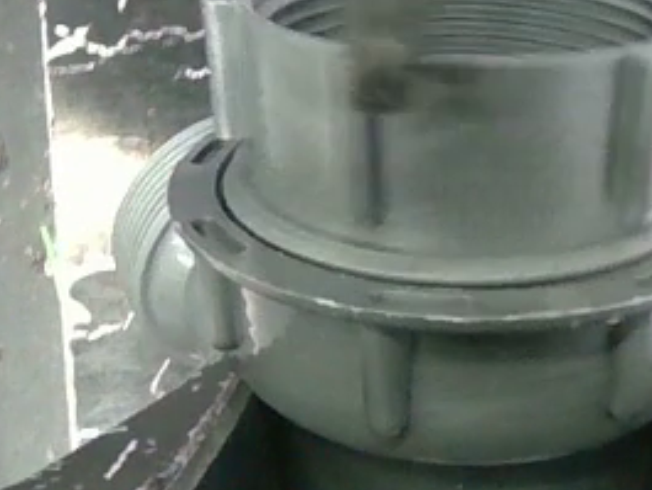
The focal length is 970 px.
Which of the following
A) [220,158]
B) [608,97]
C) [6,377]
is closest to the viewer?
[608,97]

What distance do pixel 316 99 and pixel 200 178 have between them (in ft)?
0.08

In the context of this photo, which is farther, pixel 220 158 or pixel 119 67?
pixel 119 67

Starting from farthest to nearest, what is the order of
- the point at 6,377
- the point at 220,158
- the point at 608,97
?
the point at 6,377 → the point at 220,158 → the point at 608,97

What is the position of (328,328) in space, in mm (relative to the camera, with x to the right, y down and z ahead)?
(1, 8, 94)

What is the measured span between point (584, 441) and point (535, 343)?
15 millimetres

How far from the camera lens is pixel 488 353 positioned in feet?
0.30

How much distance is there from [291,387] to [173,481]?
1.7 centimetres

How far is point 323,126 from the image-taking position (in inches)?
3.65

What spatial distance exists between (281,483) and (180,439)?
2.9cm

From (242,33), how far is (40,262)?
253 mm

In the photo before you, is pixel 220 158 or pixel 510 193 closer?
pixel 510 193

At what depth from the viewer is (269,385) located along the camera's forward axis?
0.11 meters

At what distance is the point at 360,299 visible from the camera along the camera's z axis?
9.0cm

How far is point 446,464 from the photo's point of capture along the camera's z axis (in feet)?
0.34

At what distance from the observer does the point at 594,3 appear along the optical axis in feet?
0.39

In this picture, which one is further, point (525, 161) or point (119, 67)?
point (119, 67)

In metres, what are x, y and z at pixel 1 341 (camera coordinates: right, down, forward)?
(-0.103, 0.031, 0.333)

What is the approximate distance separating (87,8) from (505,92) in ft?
0.96

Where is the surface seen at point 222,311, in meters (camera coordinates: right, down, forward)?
(-0.011, 0.007, 0.107)

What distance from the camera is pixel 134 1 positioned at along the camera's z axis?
35.3 centimetres

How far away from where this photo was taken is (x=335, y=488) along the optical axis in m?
0.11

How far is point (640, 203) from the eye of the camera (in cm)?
9.1
